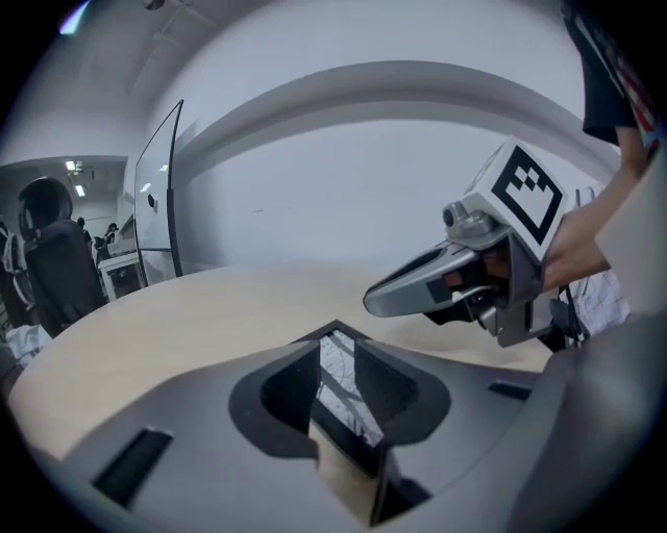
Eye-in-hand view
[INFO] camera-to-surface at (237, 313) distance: 0.29 m
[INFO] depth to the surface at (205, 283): 0.44 m
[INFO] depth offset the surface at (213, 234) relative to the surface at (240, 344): 0.70 m
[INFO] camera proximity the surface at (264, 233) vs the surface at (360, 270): the surface at (360, 270)
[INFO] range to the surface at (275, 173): 0.65 m
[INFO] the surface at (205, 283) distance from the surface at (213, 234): 0.67 m
